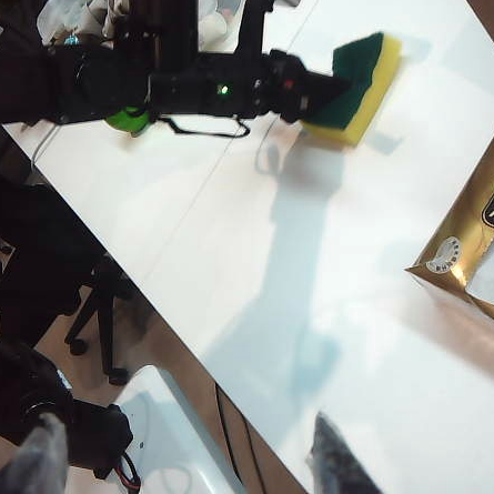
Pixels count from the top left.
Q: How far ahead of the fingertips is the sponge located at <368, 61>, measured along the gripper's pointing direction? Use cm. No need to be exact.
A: 43 cm.
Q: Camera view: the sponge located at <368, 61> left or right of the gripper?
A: Right.
